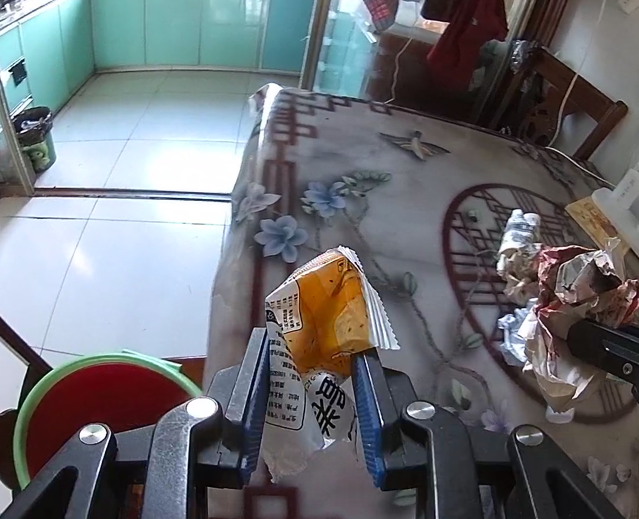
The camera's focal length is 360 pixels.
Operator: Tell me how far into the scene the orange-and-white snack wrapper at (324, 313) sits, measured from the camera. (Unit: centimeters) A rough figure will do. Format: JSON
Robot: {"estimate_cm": 12}
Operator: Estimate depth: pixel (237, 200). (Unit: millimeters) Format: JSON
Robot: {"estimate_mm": 461}
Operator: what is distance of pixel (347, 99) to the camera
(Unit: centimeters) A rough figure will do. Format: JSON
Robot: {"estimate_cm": 66}
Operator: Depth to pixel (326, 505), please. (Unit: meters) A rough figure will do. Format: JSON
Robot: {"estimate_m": 0.24}
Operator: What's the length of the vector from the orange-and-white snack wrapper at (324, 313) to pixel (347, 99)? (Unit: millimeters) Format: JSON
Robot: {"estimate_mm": 639}
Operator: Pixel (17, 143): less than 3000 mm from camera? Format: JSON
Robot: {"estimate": true}
